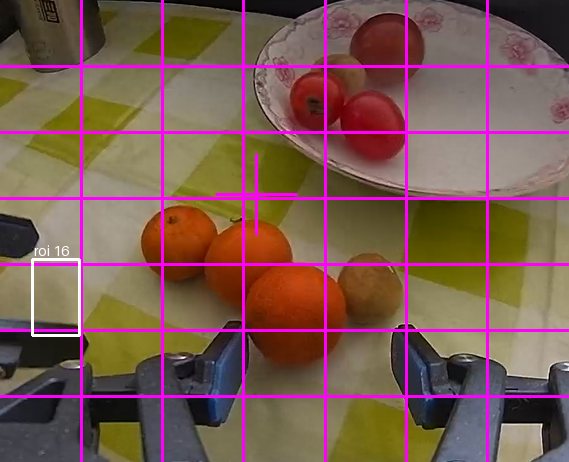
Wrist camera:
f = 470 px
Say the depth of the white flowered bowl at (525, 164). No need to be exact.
Close to 211mm.

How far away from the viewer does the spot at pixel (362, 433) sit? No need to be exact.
It's roughly 153mm from the lens.

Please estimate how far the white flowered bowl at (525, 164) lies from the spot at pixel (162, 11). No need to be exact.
304mm

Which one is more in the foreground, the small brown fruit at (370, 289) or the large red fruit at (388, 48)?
The small brown fruit is the nearer one.

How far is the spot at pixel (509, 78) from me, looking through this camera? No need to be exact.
I'd estimate 259mm.

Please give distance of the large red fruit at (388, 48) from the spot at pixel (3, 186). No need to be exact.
About 229mm, straight-line.

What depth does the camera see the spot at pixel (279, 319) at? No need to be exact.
Depth: 153mm.

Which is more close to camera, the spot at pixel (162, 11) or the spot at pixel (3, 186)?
Should be the spot at pixel (3, 186).

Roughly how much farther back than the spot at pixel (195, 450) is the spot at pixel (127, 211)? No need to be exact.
About 159mm further away.

